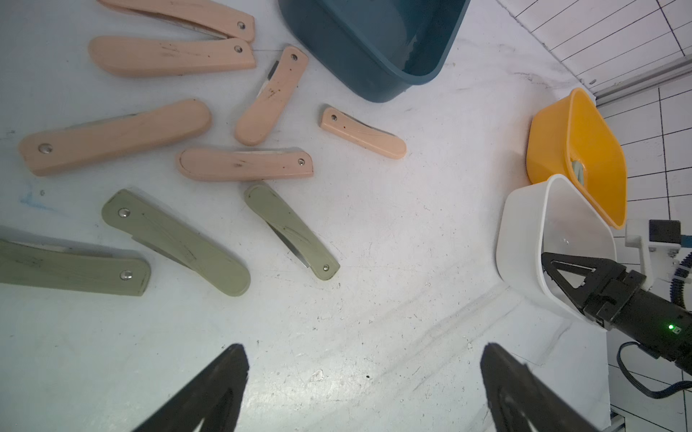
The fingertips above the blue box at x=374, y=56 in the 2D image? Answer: no
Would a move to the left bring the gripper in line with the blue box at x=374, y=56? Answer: no
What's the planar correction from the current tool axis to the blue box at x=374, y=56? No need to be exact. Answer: 0.01 metres to the right, 0.11 metres up
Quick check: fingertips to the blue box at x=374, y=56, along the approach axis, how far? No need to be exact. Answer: 0.16 metres
